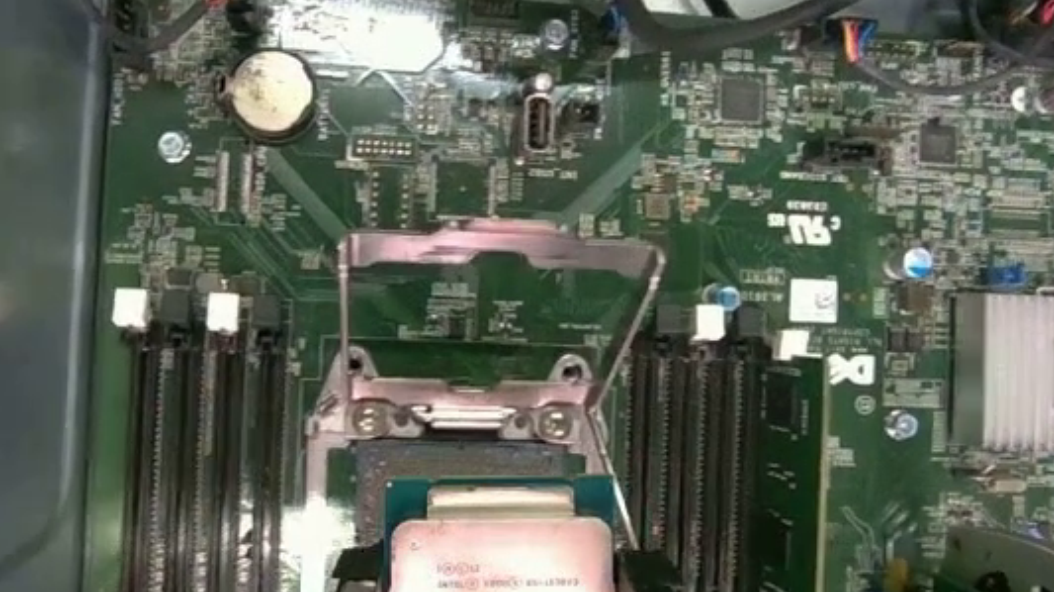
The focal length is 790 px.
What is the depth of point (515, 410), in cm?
19.5
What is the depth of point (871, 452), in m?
0.212
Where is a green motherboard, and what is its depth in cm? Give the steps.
Pixel: (821, 204)
Edge pixels: (97, 329), (952, 329)
Span in the image = 952 - 97 = 855 px
True span ~ 22.6 cm
Distance = focal length * true span / span in the image = 790 * 22.6 / 855 = 20.9 cm
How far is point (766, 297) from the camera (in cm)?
21.0
